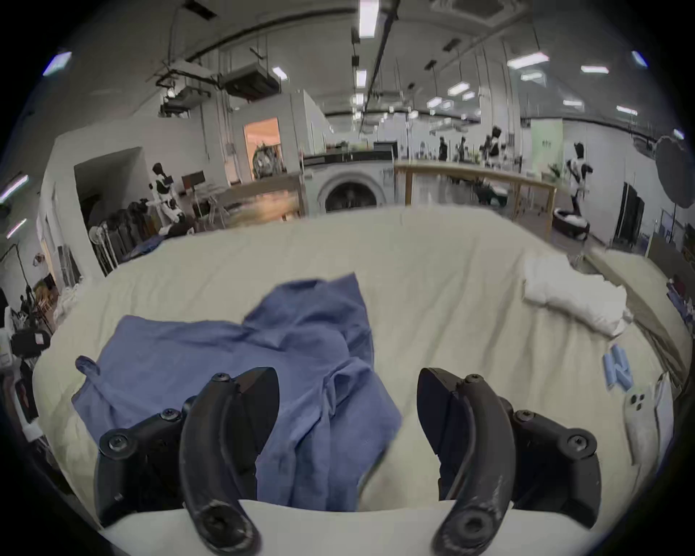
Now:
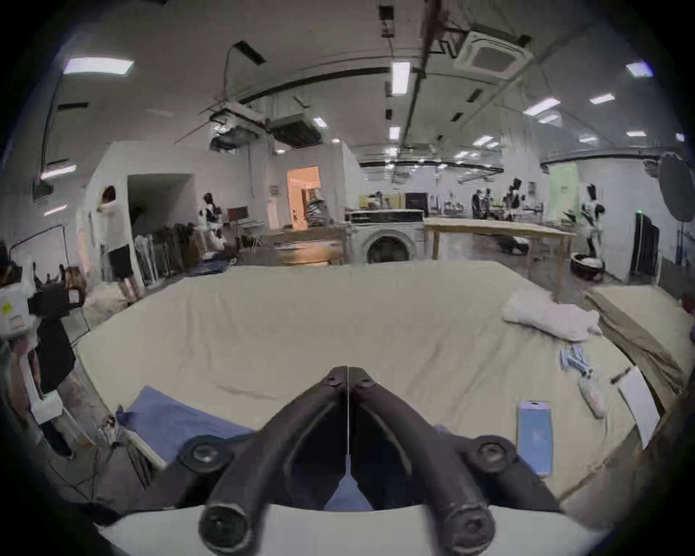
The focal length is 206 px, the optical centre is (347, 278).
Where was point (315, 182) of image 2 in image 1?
[274, 136]
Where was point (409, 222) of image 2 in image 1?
[375, 163]
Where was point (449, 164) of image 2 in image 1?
[421, 113]
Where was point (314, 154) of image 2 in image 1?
[273, 106]
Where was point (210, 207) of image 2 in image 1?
[160, 178]
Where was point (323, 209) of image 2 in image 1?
[272, 156]
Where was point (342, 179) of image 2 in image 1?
[304, 131]
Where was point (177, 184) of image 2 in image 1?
[127, 162]
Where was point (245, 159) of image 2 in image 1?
[198, 120]
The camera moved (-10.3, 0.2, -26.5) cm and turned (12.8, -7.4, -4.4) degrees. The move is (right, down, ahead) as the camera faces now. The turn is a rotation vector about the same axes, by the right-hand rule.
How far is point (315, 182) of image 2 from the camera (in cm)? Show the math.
Same point in image 1: (274, 136)
Lens distortion: too large to triangulate
Estimated depth: about 630.7 cm
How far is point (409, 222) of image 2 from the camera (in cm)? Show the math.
Same point in image 1: (375, 163)
Lens distortion: too large to triangulate
Estimated depth: about 153.2 cm
